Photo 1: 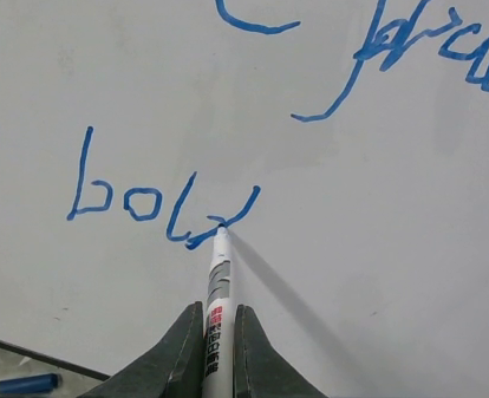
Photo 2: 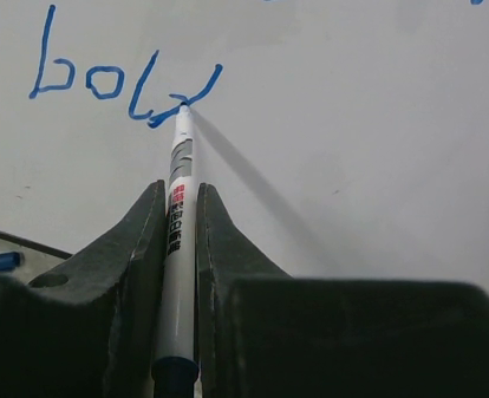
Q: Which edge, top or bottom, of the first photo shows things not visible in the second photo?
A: top
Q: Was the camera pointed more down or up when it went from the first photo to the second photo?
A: down
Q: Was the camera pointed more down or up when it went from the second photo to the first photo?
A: up
